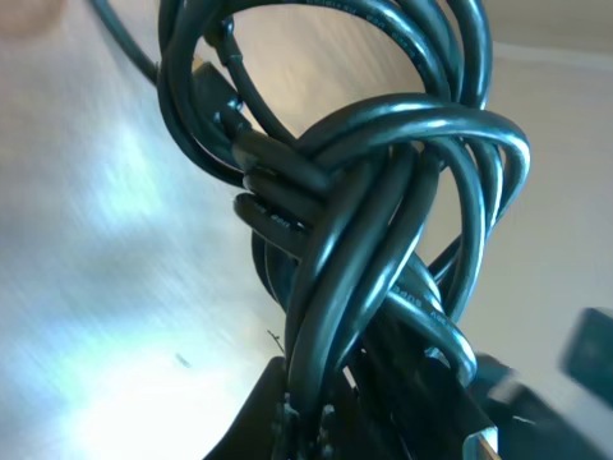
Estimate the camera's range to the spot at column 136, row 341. It's roughly 22.4 centimeters from the lens.
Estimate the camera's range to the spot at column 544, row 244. It's roughly 72.7 centimeters from the lens.
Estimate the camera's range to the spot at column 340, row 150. It's roughly 8.5 centimeters from the lens.
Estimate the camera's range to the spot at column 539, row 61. It's roughly 74.6 centimeters from the lens.
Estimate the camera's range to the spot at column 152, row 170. It's roughly 20.0 centimeters from the lens.
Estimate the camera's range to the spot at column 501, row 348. It's roughly 75.2 centimeters from the lens.
